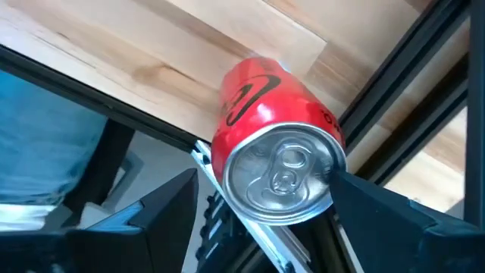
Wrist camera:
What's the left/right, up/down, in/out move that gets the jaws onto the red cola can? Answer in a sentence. It needs 0.3 centimetres right, 1.2 centimetres up and 0.1 centimetres forward.
